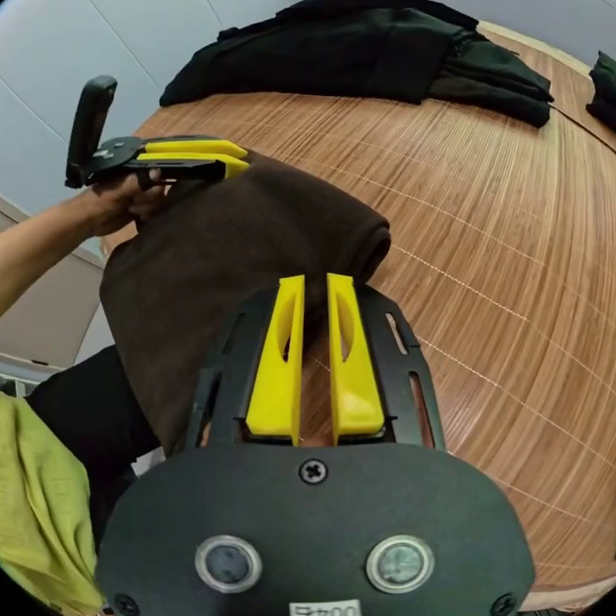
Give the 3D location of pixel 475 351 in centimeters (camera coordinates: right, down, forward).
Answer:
(15.1, 4.2, 17.8)

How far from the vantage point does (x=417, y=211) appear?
0.231 m

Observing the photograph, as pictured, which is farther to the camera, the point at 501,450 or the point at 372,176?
the point at 372,176

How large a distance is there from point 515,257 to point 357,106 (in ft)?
1.138

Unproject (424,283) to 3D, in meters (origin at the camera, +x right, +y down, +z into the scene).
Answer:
(0.113, -0.023, 0.210)

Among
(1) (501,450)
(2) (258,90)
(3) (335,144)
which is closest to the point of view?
(1) (501,450)

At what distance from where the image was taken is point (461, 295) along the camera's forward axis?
196mm

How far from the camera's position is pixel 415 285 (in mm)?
212

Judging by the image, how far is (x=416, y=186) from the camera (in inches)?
9.39

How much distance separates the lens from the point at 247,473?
0.154 ft

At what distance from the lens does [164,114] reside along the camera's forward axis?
1.780 ft

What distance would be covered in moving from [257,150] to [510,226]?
38.7 cm

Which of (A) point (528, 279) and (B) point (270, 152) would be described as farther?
(B) point (270, 152)

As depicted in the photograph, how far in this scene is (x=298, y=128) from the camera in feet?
1.072

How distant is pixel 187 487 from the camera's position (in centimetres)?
4.3

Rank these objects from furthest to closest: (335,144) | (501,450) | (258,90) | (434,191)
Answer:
(258,90) → (335,144) → (434,191) → (501,450)

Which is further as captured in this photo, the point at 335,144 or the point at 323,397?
the point at 335,144

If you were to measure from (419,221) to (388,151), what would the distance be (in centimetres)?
12.4

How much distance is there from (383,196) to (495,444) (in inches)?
11.21

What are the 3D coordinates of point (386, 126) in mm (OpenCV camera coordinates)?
(117, -274, 277)

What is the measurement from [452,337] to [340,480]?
0.191 metres

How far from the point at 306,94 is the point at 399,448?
56.5cm

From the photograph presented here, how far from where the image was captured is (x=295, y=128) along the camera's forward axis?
32.9 cm
